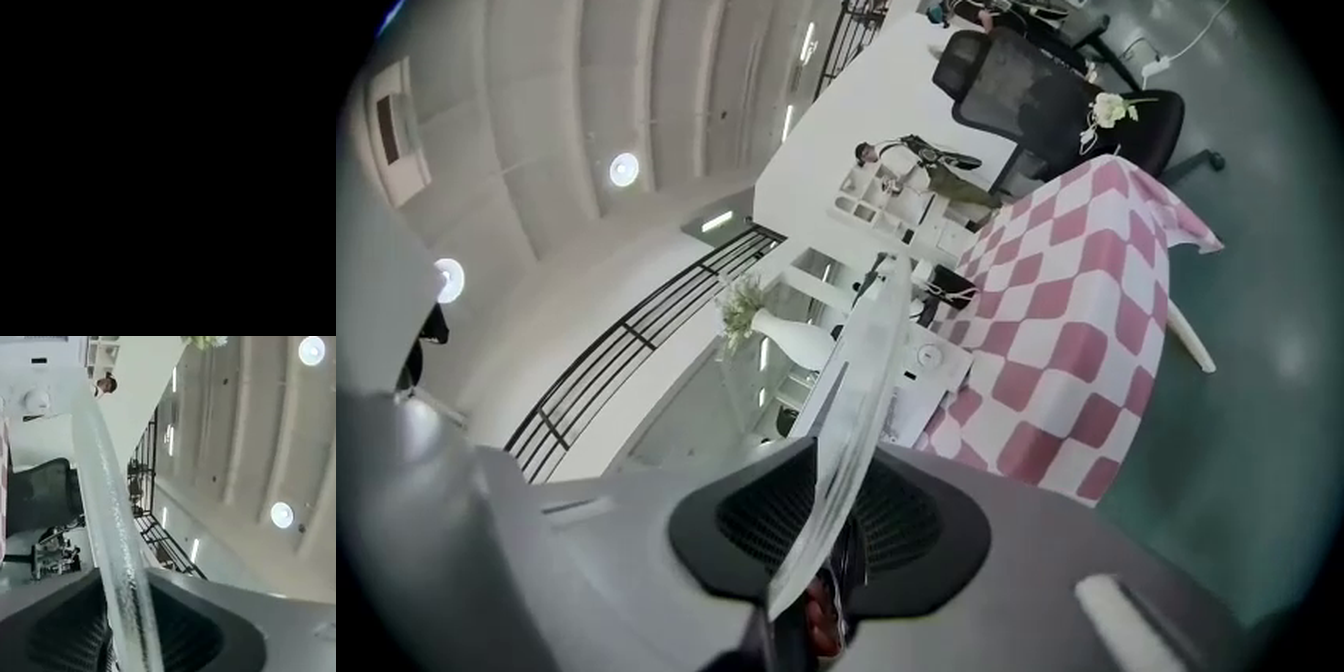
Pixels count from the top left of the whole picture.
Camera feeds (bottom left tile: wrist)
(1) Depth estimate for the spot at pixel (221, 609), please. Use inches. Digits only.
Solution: 3.0
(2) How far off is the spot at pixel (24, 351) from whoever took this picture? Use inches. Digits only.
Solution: 8.5
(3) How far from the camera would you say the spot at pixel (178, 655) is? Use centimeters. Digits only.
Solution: 8.3
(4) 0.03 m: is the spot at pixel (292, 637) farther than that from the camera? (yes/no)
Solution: Yes
